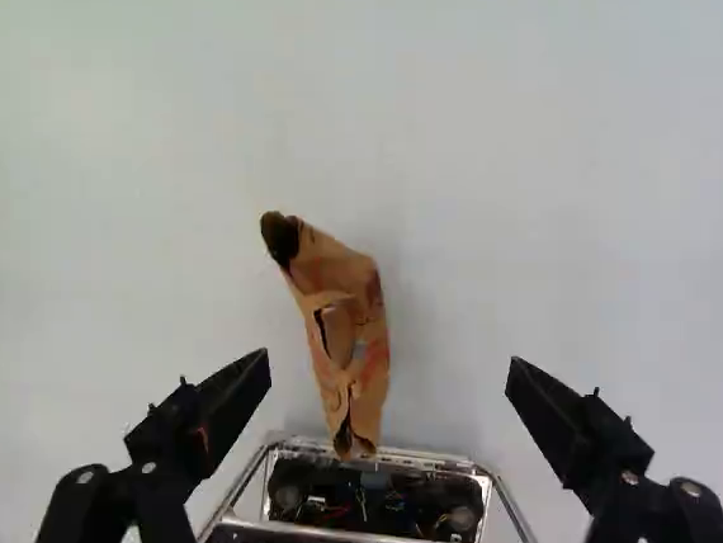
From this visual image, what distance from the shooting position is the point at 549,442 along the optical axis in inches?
4.83

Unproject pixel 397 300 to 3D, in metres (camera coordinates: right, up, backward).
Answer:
(0.090, -0.073, -0.745)

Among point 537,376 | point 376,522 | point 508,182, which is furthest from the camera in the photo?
point 508,182

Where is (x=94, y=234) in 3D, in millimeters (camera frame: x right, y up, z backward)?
(-657, 90, -797)

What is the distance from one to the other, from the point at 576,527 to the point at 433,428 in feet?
1.61

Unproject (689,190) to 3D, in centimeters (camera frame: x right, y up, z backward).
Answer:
(81.4, 20.3, -68.3)

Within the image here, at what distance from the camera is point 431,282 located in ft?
2.42

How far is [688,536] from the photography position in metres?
0.07

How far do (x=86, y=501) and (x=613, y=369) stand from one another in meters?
0.97

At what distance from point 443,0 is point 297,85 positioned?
39.6cm

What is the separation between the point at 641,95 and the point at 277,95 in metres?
0.88

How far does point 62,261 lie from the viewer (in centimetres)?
80.4

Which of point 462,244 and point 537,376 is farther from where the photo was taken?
point 462,244

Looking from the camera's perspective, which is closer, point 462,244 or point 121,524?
point 121,524

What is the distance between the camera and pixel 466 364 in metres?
0.73

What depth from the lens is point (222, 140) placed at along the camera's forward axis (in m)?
0.77

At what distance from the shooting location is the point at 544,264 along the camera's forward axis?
2.341 feet

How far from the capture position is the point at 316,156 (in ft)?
2.48

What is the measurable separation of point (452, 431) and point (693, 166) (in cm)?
90.2

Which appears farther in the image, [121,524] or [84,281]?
[84,281]

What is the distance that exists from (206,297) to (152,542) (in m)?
0.77

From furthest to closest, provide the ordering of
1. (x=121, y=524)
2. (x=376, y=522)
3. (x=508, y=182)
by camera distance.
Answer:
(x=508, y=182) > (x=376, y=522) > (x=121, y=524)

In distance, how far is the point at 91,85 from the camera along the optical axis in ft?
2.59
